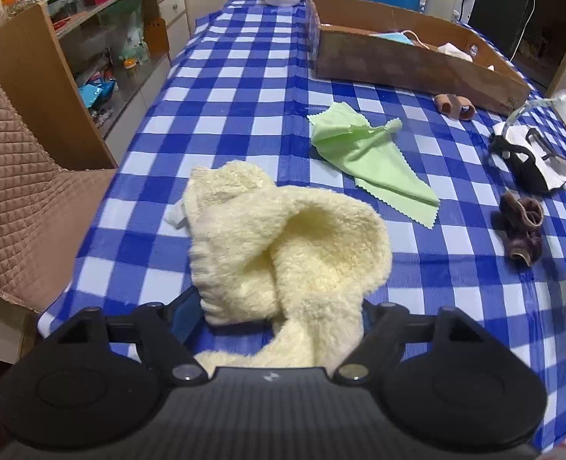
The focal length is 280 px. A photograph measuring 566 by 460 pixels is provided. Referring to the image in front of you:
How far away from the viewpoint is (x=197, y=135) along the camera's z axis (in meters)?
0.248

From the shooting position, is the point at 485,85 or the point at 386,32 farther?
the point at 386,32

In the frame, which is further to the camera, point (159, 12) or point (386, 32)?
point (159, 12)

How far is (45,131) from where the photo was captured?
56.1 centimetres

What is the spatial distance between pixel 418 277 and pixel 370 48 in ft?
0.821

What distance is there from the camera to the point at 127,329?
78 millimetres

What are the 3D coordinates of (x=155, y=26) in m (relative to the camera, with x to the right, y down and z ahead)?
(-0.502, -0.813, 0.837)

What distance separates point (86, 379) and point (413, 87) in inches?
15.70

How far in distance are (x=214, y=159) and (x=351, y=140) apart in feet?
0.384

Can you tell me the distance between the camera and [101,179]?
62.3cm

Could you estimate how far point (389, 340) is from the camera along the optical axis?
0.075m

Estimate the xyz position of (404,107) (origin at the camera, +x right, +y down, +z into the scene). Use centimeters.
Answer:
(14.4, -14.1, 28.8)

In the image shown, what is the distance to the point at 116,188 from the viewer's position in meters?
0.214

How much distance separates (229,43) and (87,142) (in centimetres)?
57.0

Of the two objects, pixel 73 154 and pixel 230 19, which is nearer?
pixel 230 19

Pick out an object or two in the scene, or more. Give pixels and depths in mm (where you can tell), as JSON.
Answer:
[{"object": "checked worktop", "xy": [241, 106], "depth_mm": 273}, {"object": "green cloth", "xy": [370, 159], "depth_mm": 231}, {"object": "black-and-white mask", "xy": [530, 163]}, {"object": "small brown sock", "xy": [520, 228]}, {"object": "fluffy cream towel", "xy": [290, 247], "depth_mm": 122}]

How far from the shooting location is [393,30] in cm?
40.0

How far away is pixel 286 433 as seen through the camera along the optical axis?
0.142ft
